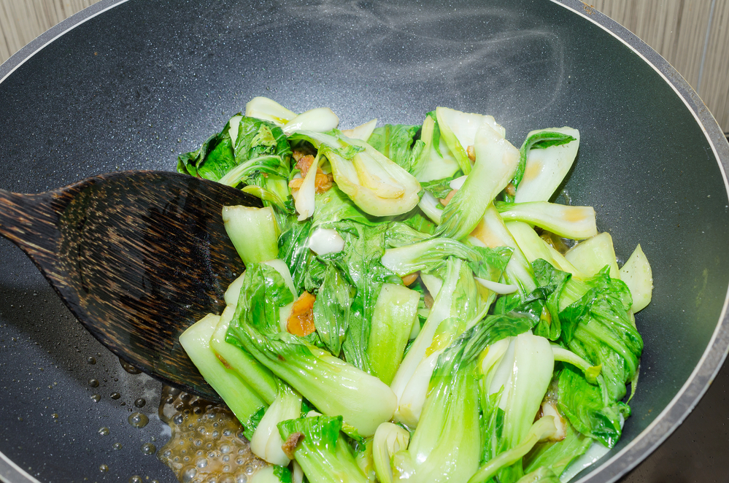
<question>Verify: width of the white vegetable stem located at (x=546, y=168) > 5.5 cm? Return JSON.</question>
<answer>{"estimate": false}</answer>
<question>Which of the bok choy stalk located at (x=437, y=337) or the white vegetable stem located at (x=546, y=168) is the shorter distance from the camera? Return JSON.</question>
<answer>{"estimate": "bok choy stalk"}</answer>
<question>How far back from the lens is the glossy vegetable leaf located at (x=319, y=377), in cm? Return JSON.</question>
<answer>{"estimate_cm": 24.3}</answer>
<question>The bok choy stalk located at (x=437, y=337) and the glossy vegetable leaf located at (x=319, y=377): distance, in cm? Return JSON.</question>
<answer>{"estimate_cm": 5.0}</answer>
